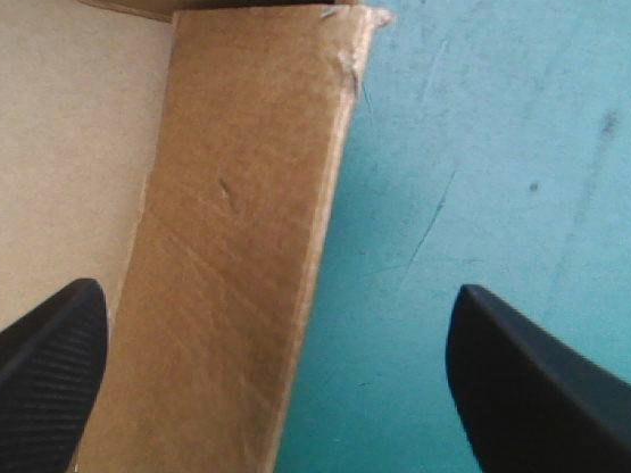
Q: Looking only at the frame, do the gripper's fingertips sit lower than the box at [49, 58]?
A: Yes.
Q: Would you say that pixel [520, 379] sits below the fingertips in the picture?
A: Yes.
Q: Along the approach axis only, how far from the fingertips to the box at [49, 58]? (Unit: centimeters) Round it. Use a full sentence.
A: Only counting the approach direction, the box at [49, 58] is forward of the fingertip plane by 13 centimeters.
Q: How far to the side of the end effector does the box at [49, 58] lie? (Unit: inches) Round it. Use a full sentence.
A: The left-right offset of the box at [49, 58] with respect to the end effector is 4 inches to the left.
